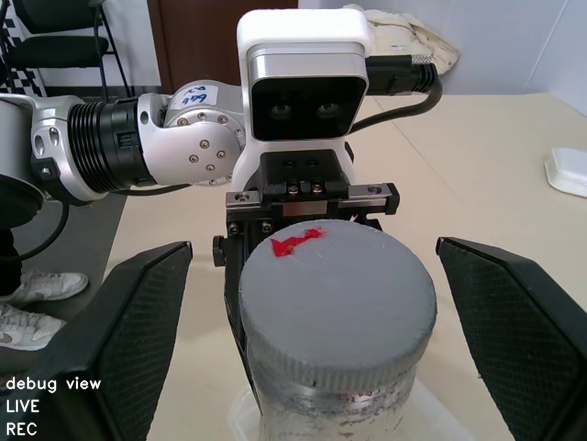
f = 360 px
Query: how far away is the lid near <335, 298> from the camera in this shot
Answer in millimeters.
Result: roughly 86mm
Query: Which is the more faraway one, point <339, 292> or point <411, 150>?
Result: point <411, 150>
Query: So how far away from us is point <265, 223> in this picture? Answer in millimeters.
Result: roughly 159mm
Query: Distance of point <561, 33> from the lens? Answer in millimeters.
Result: roughly 770mm
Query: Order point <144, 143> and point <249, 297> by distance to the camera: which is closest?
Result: point <249, 297>
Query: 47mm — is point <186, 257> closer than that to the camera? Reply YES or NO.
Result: NO
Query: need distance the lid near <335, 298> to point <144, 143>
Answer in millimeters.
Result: roughly 171mm
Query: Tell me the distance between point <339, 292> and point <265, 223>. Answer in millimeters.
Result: roughly 76mm
